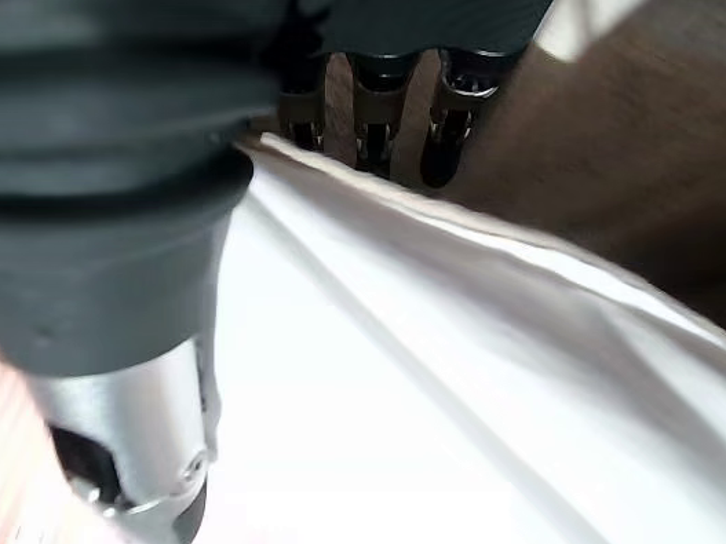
> How far is the surface at (x=168, y=57) from me, looking through this camera, in metres? A rough figure will do. Return JSON.
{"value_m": 0.05}
> Could you estimate how far the surface at (x=167, y=267) is from the camera, in metres? A rough figure will do. Return JSON.
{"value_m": 0.05}
> How much distance separates the camera from the surface at (x=135, y=204), in metres? A rough figure will do. Return JSON.
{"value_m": 0.05}
> how far away is the surface at (x=109, y=455) from the camera in this shot
[metres] A rough figure will do. Return JSON.
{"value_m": 0.06}
> The surface at (x=177, y=310) closer than 0.12 metres to the lens? Return JSON.
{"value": true}
> distance from camera to the surface at (x=219, y=126), in metres? A rough figure will do. Return JSON.
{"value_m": 0.05}
> Depth of the surface at (x=193, y=87) from the viewer, in metres? A rough figure will do. Return JSON.
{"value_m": 0.05}
